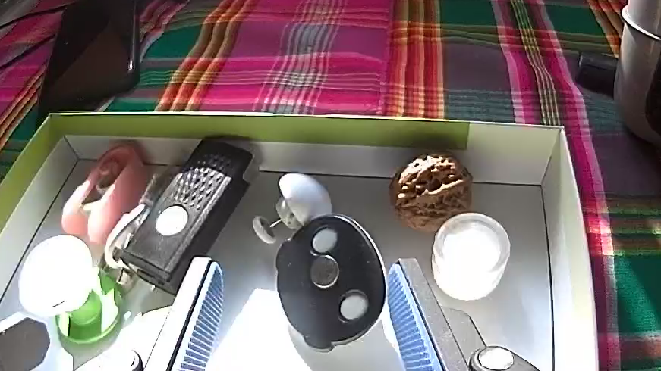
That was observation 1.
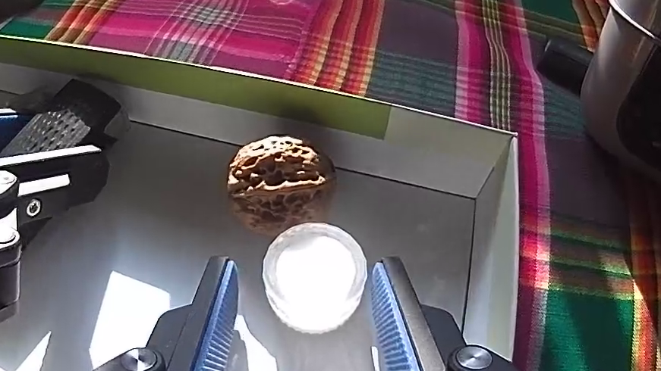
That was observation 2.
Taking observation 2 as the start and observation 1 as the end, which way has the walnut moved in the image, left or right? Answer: right
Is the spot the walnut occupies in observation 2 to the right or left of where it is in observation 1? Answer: left
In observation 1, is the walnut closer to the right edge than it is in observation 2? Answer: yes
